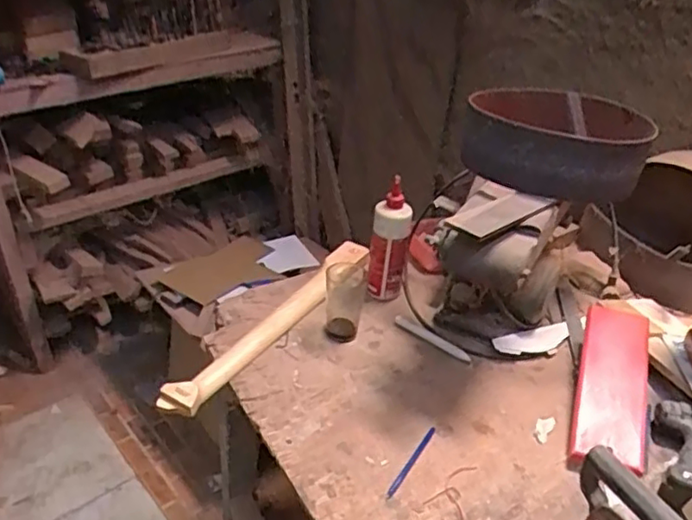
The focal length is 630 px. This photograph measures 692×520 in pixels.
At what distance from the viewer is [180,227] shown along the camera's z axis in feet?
7.189

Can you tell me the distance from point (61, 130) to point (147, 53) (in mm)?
314

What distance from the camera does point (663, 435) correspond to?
2.993 ft

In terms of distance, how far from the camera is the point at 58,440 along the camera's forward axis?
68.21 inches

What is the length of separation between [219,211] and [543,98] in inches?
55.53

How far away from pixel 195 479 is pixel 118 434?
0.276 m

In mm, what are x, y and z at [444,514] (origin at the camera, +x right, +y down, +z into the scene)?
(126, 325, 805)

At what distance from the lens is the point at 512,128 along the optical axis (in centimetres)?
92.4

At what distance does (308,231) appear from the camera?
2184 millimetres

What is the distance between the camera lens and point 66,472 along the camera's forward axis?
1650mm

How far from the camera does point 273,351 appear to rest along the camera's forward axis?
1.042 meters

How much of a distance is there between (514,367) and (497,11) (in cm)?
77.8

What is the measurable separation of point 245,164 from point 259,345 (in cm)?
116.5

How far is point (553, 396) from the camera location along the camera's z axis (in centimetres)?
99.0

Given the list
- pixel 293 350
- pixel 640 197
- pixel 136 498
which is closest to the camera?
pixel 293 350

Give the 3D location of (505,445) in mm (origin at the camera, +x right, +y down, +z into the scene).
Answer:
(229, 267, 906)

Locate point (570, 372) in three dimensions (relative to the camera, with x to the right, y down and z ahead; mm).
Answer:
(370, 185, 1034)

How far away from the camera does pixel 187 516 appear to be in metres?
1.551

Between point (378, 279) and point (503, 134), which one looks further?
point (378, 279)

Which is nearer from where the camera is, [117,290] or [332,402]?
[332,402]

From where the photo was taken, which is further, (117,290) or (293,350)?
(117,290)

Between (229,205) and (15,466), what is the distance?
3.453ft

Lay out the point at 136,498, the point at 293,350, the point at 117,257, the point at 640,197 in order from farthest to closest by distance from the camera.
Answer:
1. the point at 117,257
2. the point at 136,498
3. the point at 640,197
4. the point at 293,350
